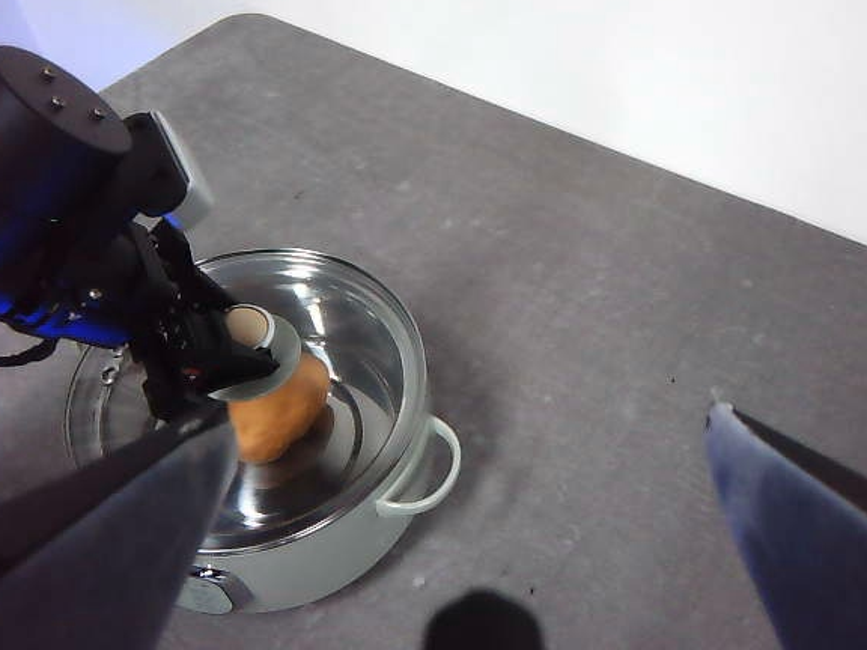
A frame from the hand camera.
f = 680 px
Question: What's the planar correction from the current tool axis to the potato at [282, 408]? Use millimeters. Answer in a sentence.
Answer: To line the gripper up with the potato at [282, 408] in its own frame, it should move 139 mm left and 192 mm down.

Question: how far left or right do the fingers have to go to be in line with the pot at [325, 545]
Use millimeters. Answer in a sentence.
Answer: Measured left/right from the fingertips, the pot at [325, 545] sits 92 mm left.

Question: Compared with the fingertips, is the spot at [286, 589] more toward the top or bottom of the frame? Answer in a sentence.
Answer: The spot at [286, 589] is closer to the bottom edge than the fingertips.

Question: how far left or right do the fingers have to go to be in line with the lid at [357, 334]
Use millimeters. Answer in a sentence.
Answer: Measured left/right from the fingertips, the lid at [357, 334] sits 90 mm left.

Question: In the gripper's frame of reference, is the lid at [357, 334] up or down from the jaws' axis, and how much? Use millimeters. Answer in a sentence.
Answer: The up/down offset of the lid at [357, 334] from the tool axis, in the gripper's own frame, is 158 mm down.

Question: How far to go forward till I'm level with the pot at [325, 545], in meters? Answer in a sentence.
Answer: Depth-wise, along the approach, the pot at [325, 545] lies in front of the fingers by 0.226 m.

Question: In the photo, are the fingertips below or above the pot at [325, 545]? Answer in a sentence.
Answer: In the photo, the fingertips are above the pot at [325, 545].

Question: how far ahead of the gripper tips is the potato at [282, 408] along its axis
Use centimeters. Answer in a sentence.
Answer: Only counting the approach direction, the potato at [282, 408] is forward of the fingertip plane by 31.8 cm.

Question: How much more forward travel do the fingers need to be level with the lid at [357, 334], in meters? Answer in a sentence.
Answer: The axial distance from the jaws to the lid at [357, 334] is 0.372 m.

